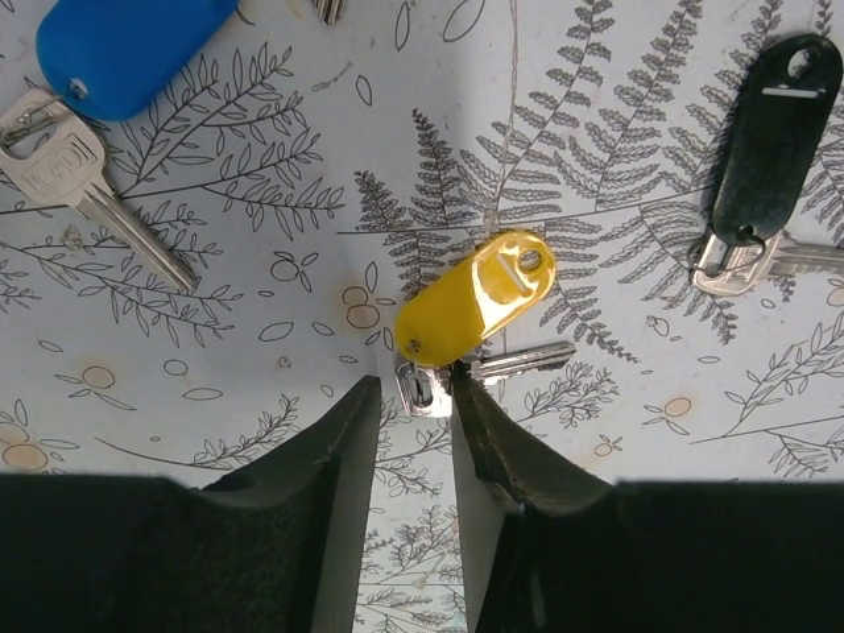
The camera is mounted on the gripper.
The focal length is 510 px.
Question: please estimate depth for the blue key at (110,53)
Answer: Looks like 10.2 centimetres.

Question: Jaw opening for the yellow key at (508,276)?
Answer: I'd say 2.1 centimetres.

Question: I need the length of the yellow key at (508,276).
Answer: I'd guess 4.9 centimetres.

